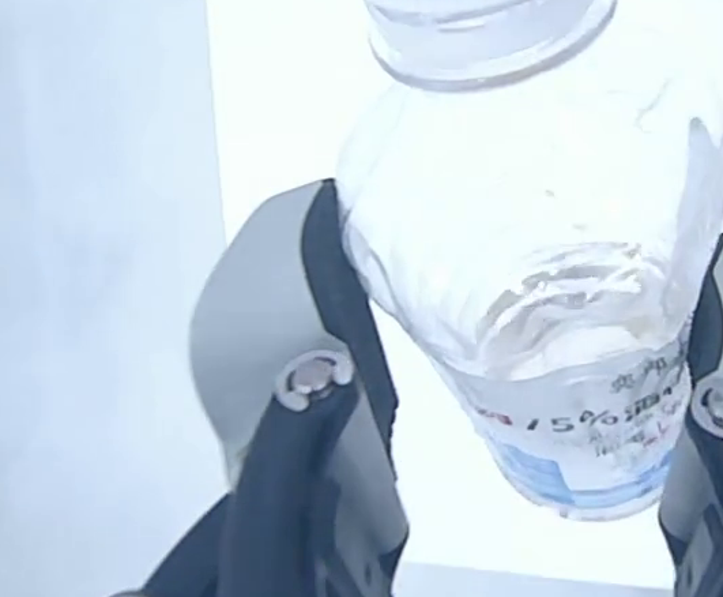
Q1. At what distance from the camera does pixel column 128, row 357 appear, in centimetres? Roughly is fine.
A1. around 147 centimetres

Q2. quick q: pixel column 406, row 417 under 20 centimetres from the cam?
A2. no

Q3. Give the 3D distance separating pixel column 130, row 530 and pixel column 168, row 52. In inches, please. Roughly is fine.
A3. around 39 inches

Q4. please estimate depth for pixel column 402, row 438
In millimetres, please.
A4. around 472 millimetres

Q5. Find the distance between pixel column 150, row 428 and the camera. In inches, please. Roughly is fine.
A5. around 58 inches

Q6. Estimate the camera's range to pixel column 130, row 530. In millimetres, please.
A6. around 1543 millimetres

